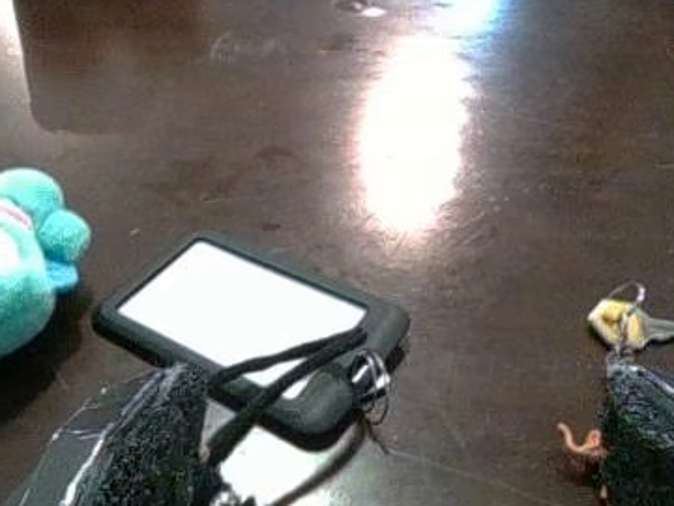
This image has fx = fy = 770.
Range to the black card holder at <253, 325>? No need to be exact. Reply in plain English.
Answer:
Estimated at 28cm.
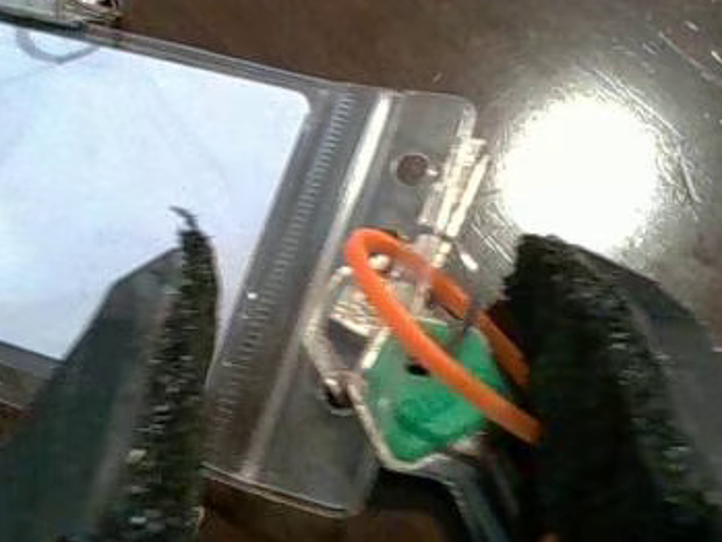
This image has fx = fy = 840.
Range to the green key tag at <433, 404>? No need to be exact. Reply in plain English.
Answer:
Estimated at 11cm.
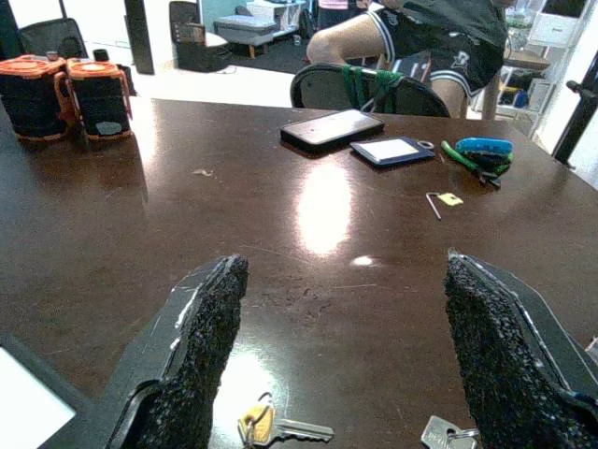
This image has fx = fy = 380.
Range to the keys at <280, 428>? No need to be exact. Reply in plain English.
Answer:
Estimated at 21cm.
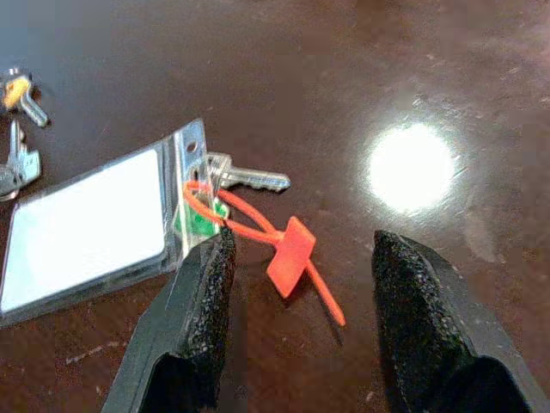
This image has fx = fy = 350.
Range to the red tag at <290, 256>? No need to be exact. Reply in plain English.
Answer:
Estimated at 12cm.
